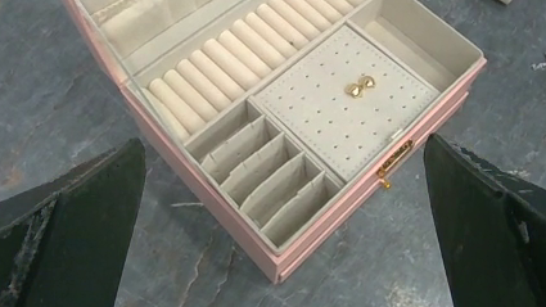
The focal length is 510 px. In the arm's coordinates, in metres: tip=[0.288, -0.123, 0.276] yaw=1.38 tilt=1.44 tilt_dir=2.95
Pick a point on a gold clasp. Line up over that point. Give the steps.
Gold clasp: pixel (407, 145)
Where the gripper would land: (285, 302)
Gap right in the picture ≈ 0.089 m
Gap up in the picture ≈ 0.094 m
Picture right, in the arm's axes = (cos(yaw), sin(yaw)) = (cos(1.38), sin(1.38)) = (0.190, 0.982)
Picture up, in the arm's axes = (-sin(yaw), cos(yaw)) = (-0.982, 0.190)
Move = gap right * picture right + gap up * picture up = 0.089 * (0.190, 0.982) + 0.094 * (-0.982, 0.190) = (-0.075, 0.105) m
Target = tip + move = (0.288, -0.123) + (-0.075, 0.105) = (0.213, -0.018) m
Distance to move = sqrt((-0.075)^2 + 0.105^2) = 0.129 m
Already lined up (within 0.02 m)? 0.129 >= 0.02, so no
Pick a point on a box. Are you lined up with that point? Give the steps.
Box: pixel (274, 66)
Where the gripper would land: (285, 302)
Gap right in the picture ≈ -0.008 m
Gap up in the picture ≈ 0.162 m
Picture right, in the arm's axes = (cos(yaw), sin(yaw)) = (cos(1.38), sin(1.38)) = (0.190, 0.982)
Picture up, in the arm's axes = (-sin(yaw), cos(yaw)) = (-0.982, 0.190)
Move = gap right * picture right + gap up * picture up = -0.008 * (0.190, 0.982) + 0.162 * (-0.982, 0.190) = (-0.161, 0.023) m
Target = tip + move = (0.288, -0.123) + (-0.161, 0.023) = (0.127, -0.100) m
Distance to move = sqrt((-0.161)^2 + 0.023^2) = 0.163 m
Lined up (within 0.02 m)? 0.163 >= 0.02, so no
